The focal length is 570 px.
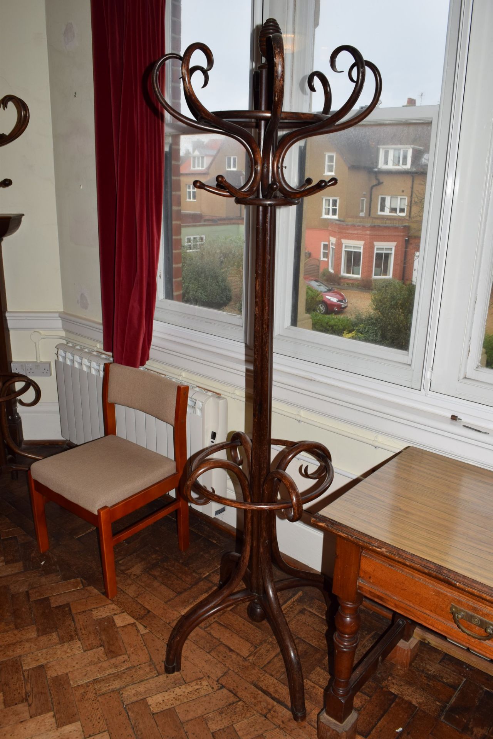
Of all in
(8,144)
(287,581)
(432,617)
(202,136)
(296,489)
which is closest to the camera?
(432,617)

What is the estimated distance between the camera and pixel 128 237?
2.58 m

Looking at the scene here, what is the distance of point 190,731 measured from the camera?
1.73 metres

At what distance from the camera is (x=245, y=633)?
6.93 ft

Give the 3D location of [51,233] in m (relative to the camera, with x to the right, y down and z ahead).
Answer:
(-1.11, -0.77, 3.25)

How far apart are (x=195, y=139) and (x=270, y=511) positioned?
1.66 meters

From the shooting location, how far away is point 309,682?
6.26ft

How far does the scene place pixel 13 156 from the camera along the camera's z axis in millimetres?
3119

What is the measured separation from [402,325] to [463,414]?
0.38 m

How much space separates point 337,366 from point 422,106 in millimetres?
916

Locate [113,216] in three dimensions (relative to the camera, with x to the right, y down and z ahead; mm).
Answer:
(-630, -725, 2717)

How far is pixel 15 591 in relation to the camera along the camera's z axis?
2309mm

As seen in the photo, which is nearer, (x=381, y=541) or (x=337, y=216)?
(x=381, y=541)

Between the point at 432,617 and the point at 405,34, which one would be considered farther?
the point at 405,34

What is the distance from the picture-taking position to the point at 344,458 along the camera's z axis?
221 centimetres

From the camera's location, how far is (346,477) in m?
2.22

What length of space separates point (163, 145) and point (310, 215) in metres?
0.72

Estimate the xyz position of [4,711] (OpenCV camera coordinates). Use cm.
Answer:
(-76, 107, 179)

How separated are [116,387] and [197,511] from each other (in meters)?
0.73

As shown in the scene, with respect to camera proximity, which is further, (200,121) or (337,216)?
(337,216)

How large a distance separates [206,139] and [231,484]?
61.0 inches

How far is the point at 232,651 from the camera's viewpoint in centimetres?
203

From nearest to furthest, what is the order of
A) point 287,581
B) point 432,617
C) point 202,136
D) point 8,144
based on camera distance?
point 432,617, point 287,581, point 202,136, point 8,144
